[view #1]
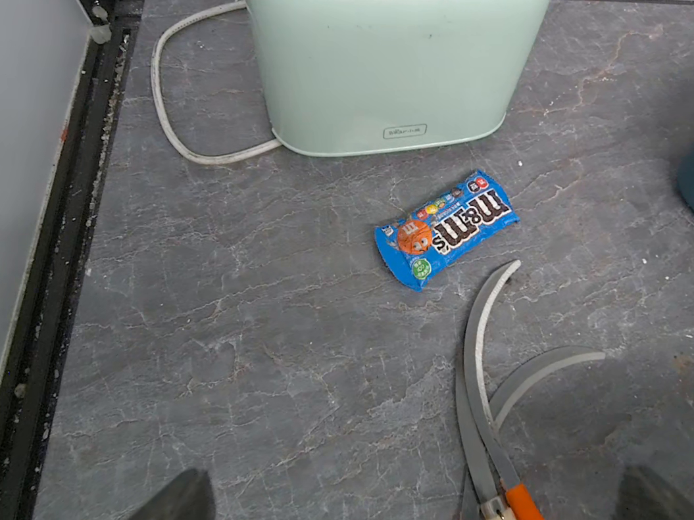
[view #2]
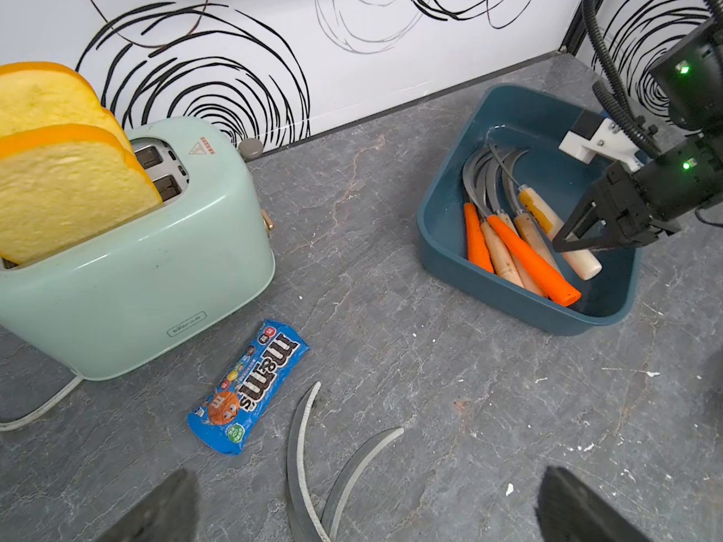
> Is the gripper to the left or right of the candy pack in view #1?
left
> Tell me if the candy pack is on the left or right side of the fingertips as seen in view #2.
left
